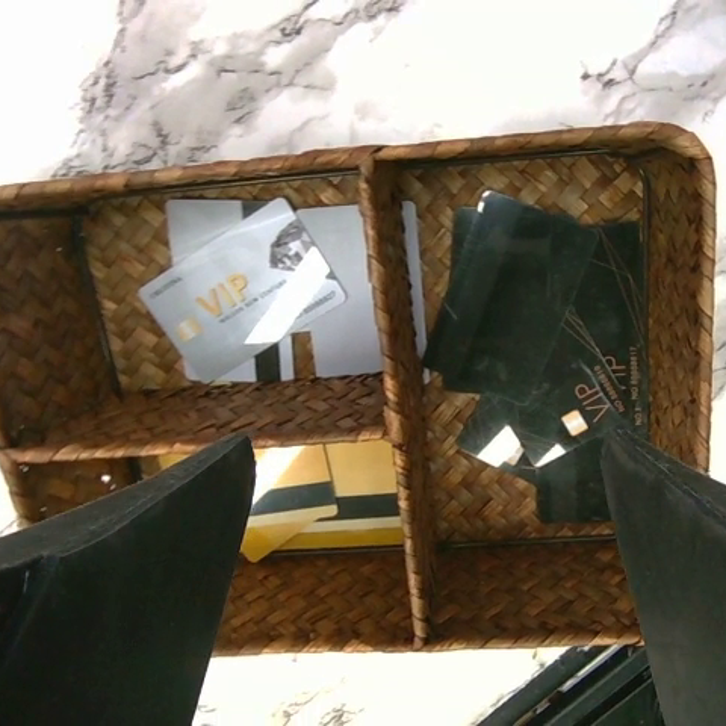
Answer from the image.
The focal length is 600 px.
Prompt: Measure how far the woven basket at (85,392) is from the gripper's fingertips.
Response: 20.3 centimeters

